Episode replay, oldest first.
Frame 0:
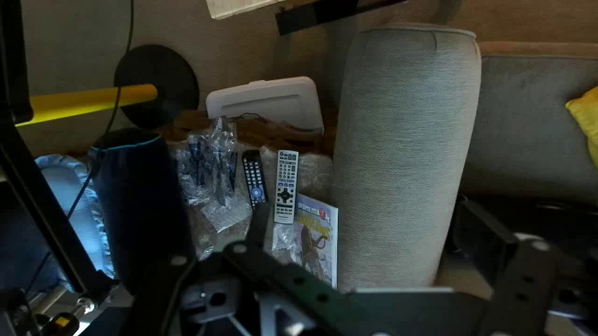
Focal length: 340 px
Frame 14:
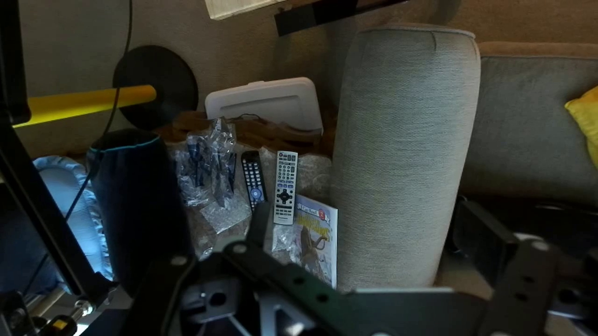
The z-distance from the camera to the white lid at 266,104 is 123 centimeters.
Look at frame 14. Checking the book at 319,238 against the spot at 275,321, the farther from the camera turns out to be the book at 319,238.
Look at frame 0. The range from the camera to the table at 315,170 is 86 centimeters.
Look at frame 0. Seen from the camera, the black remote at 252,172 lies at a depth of 84 centimeters.
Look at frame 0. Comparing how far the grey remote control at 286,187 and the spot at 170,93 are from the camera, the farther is the spot at 170,93.
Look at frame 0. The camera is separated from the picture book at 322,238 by 83 centimeters.
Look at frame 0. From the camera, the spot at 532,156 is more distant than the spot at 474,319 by 80 centimeters.
